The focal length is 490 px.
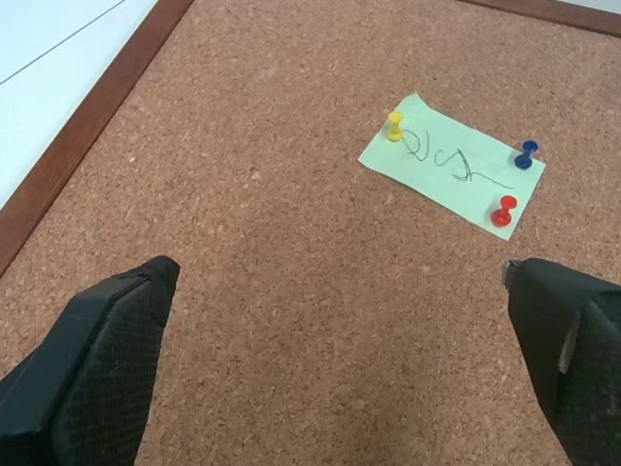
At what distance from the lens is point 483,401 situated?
0.176m

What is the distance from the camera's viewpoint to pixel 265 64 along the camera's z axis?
0.845 feet

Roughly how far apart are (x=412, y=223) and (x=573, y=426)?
0.460 ft

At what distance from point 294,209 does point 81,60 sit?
0.160 m

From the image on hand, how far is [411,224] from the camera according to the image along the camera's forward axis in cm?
21.2

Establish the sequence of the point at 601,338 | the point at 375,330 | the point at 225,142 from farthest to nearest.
1. the point at 225,142
2. the point at 375,330
3. the point at 601,338

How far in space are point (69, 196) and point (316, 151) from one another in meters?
0.114

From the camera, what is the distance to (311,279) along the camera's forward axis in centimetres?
19.7

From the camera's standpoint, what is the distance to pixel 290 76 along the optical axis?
0.254 m

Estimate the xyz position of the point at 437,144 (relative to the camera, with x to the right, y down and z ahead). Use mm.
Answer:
(61, -43, 234)

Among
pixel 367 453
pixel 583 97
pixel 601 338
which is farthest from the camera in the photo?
pixel 583 97

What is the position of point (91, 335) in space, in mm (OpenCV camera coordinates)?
(-31, 14, 67)

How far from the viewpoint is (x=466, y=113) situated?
0.246 meters

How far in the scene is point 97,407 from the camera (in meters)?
0.066

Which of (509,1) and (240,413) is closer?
(240,413)

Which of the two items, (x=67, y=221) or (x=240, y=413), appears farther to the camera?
(x=67, y=221)

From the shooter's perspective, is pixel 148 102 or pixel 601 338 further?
pixel 148 102

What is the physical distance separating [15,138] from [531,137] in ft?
0.849

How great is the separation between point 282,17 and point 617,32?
7.64 inches

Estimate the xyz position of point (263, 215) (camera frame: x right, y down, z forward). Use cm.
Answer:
(-2.0, -0.7, 21.1)

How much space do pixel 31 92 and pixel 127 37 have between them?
6.3cm

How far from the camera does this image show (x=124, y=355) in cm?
7.5

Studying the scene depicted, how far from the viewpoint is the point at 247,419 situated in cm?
17.0
